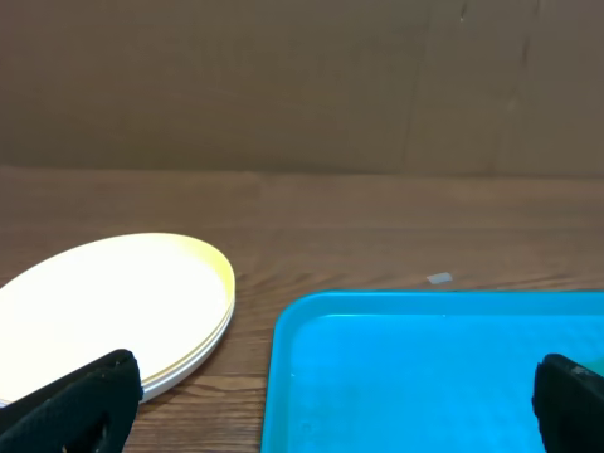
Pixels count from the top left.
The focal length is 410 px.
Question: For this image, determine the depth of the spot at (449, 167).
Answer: 619 millimetres

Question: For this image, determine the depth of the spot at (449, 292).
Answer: 351 millimetres

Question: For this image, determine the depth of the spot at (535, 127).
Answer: 581 millimetres

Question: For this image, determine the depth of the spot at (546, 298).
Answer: 346 millimetres

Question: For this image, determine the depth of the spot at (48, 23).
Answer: 533 millimetres

